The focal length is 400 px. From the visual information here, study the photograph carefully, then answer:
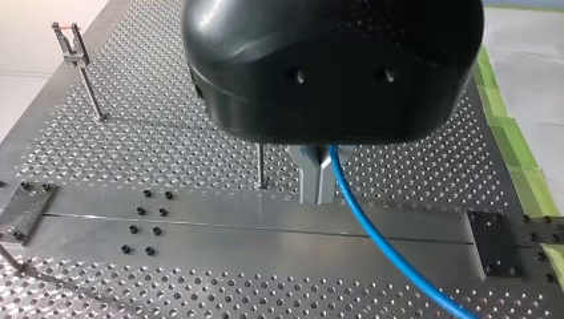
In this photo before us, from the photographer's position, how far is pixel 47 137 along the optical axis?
0.645 metres

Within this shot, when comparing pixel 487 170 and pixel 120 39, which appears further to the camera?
pixel 120 39

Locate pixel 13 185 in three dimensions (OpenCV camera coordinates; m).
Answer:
(-0.386, 0.024, 0.577)

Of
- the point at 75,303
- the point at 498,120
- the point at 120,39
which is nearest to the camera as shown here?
the point at 75,303

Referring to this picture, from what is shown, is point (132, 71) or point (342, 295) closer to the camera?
point (342, 295)

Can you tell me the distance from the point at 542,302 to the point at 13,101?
2.001m

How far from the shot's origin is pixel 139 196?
572 millimetres

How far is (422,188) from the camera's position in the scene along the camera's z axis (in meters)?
0.595

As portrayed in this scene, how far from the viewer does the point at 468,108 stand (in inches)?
28.51

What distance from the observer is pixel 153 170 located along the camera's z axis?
603mm

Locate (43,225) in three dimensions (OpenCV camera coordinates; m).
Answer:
(-0.318, 0.075, 0.534)

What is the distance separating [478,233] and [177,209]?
405mm

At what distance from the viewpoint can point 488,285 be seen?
494 mm

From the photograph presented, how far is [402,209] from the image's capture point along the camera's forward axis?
1.864 ft

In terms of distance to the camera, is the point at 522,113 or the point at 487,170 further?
the point at 522,113

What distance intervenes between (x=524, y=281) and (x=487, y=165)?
0.195 metres

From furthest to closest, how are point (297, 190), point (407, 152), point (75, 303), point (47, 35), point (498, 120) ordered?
point (47, 35) → point (498, 120) → point (407, 152) → point (297, 190) → point (75, 303)

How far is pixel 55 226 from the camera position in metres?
0.533

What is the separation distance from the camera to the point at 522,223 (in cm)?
55.5

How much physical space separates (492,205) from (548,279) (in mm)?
118

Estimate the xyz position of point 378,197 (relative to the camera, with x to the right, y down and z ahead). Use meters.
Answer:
(0.134, 0.041, 0.582)

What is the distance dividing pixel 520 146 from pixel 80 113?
730 mm

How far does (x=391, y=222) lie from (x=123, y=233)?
1.172 ft
